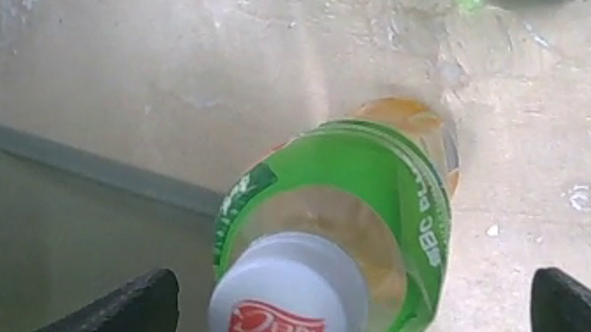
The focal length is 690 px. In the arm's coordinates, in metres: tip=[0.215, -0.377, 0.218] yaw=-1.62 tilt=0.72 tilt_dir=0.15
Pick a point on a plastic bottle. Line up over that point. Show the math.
Plastic bottle: pixel (328, 252)
Going straight down, the gripper lands at: (352, 284)
Error right in the image ≈ -0.002 m
Error up in the image ≈ 0.010 m
Image right, in the arm's axes = (cos(yaw), sin(yaw)) = (cos(-1.62), sin(-1.62)) = (-0.049, -0.999)
Image up, in the arm's axes = (-sin(yaw), cos(yaw)) = (0.999, -0.049)
Move = error right · image right + error up · image up = -0.002 · (-0.049, -0.999) + 0.010 · (0.999, -0.049) = (0.010, 0.002) m
Target = tip + move = (0.215, -0.377) + (0.010, 0.002) = (0.225, -0.375) m
Length of the move = √(0.010² + 0.002²) = 0.010 m
Already lined up (within 0.02 m)? 0.010 < 0.02, so yes
